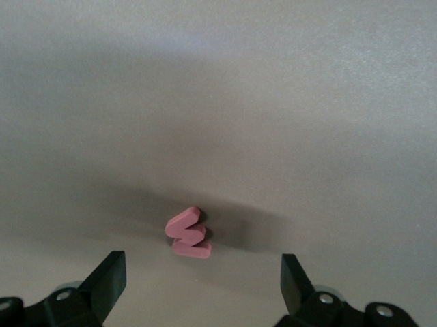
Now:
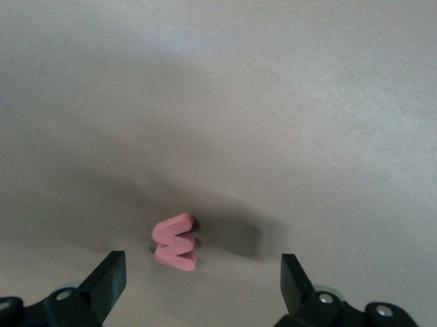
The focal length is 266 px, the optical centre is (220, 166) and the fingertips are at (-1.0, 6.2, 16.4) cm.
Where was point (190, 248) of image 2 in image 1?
[201, 238]
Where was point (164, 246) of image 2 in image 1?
[178, 239]
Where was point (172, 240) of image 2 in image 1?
[183, 233]
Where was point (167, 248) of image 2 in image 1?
[181, 241]
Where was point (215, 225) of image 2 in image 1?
[223, 216]
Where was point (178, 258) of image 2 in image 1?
[192, 248]
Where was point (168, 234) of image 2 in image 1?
[179, 228]
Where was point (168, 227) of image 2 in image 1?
[178, 221]
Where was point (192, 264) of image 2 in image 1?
[207, 252]
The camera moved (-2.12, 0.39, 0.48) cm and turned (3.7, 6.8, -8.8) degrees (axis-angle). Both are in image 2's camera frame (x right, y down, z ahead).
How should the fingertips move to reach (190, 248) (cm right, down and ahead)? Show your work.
Match in image 1: (201, 238)
Lens distortion: small
Without the rotation = (201, 238) rotated by (-3.7, -6.8, 8.8) degrees = (156, 252)
Parallax in x = 156 - 190 = -34 px
Pixels from centre = 156 - 220 = -64 px
Depth = (focal length · move right - pixels from centre · move ahead) / parallax = (266 · (-2.12) - (-64) · 0.48) / (-34) = (-563.92 - (-30.72)) / (-34) = -533.2 / (-34) = 15.7 cm
Right of the camera = (x - centre x) · depth / focal length = (190 - 220) · 15.7 / 266 = -1.8 cm
Down from the camera = (y - centre y) · depth / focal length = (248 - 166) · 15.7 / 266 = 4.8 cm
From the fingertips = (right, down, depth) - fingertips = (-1.8, 4.8, 15.7) - (-1.0, 6.2, 16.4) = (-0.8, -1.4, -0.7) cm
Between the fingers? maybe
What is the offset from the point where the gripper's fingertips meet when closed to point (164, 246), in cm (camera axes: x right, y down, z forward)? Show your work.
Match in image 1: (178, 239)
Lens distortion: small
Without the rotation = (178, 239) rotated by (-3.7, -6.8, 8.8) degrees = (131, 250)
Parallax in x = 131 - 164 = -33 px
Pixels from centre = 131 - 220 = -89 px
Depth = (focal length · move right - pixels from centre · move ahead) / parallax = (266 · (-2.12) - (-89) · 0.48) / (-33) = (-563.92 - (-42.72)) / (-33) = -521.2 / (-33) = 15.8 cm
Right of the camera = (x - centre x) · depth / focal length = (164 - 220) · 15.8 / 266 = -3.3 cm
Down from the camera = (y - centre y) · depth / focal length = (246 - 166) · 15.8 / 266 = 4.8 cm
From the fingertips = (right, down, depth) - fingertips = (-3.3, 4.8, 15.8) - (-1.0, 6.2, 16.4) = (-2.3, -1.4, -0.6) cm
Between the fingers? maybe
